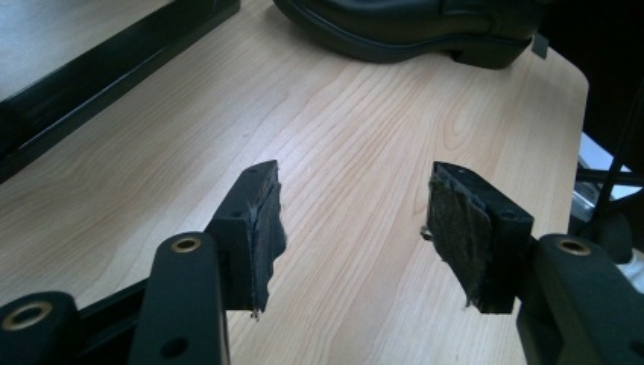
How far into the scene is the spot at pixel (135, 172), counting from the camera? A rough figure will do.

about 0.19 m

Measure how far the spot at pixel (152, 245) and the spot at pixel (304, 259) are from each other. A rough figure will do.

about 0.08 m

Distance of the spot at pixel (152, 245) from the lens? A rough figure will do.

about 0.17 m

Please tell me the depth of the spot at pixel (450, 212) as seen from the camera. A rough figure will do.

about 0.09 m

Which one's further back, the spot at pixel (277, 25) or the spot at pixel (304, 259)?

the spot at pixel (277, 25)

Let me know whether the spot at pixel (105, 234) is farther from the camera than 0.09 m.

yep

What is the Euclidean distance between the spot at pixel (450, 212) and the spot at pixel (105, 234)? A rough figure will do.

about 0.17 m

